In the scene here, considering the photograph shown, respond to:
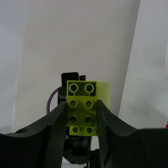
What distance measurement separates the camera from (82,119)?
137 millimetres

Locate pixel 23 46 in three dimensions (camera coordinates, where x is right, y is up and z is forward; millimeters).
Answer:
(-313, 194, 718)

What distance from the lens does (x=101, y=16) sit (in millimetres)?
712

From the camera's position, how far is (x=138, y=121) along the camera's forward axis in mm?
460

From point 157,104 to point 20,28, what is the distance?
72.1 cm

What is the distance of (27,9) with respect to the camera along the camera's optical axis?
0.708 metres

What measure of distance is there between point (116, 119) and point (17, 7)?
0.824 meters

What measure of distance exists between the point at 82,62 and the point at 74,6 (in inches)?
11.21

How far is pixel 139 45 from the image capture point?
0.569 m

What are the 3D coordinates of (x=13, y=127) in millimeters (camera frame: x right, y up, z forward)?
(-387, -243, 764)

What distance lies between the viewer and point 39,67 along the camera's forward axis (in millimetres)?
733

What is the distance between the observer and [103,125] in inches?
3.41

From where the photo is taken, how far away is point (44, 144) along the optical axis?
0.068 metres

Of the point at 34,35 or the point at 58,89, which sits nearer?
the point at 58,89

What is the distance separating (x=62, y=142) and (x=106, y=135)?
5.3 centimetres

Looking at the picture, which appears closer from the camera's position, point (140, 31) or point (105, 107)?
point (105, 107)

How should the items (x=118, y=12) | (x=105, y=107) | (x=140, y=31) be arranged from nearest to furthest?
(x=105, y=107)
(x=140, y=31)
(x=118, y=12)
